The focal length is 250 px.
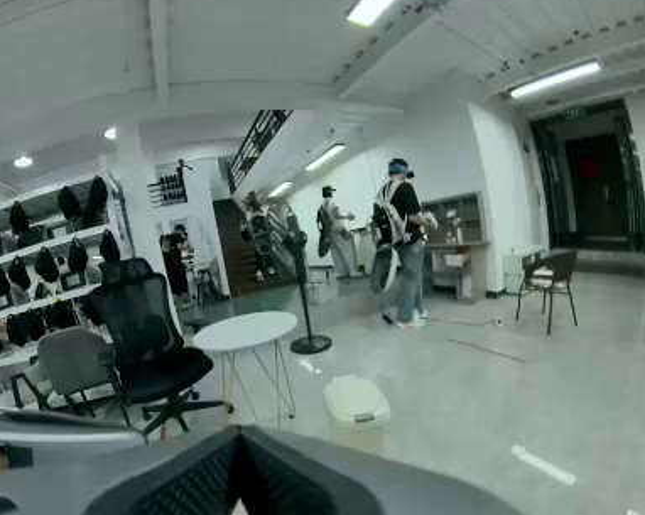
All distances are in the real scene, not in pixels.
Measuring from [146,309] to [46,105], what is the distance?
227.6 centimetres

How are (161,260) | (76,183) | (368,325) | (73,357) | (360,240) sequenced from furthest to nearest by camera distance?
(360,240)
(368,325)
(161,260)
(76,183)
(73,357)

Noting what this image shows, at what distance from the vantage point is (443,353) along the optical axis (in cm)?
194.1

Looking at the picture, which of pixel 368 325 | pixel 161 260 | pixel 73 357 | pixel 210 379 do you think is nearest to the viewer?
pixel 73 357

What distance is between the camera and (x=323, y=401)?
4.890 ft

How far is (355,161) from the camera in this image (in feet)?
16.06

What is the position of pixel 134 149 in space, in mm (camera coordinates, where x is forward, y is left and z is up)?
(1953, 1707, 1129)

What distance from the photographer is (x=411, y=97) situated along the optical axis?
3605mm

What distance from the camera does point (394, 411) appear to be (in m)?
1.33

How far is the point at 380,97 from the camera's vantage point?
344.5 cm

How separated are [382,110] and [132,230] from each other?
354.6 cm

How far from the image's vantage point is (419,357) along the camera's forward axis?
1948mm

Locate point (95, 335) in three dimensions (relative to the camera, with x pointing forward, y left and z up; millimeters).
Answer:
(1014, 1267, -412)

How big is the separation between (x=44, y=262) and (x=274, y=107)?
9.172 ft

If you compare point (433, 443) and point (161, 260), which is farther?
point (161, 260)

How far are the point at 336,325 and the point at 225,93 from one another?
2821 mm

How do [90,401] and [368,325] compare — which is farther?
[368,325]

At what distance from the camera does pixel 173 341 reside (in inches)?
55.51

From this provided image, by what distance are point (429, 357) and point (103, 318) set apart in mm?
2335

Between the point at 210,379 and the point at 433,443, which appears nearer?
the point at 433,443

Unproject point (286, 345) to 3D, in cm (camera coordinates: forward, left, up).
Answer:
(247.8, 34.5, -89.2)

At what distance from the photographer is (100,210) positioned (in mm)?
1373

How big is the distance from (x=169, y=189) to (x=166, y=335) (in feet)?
23.15
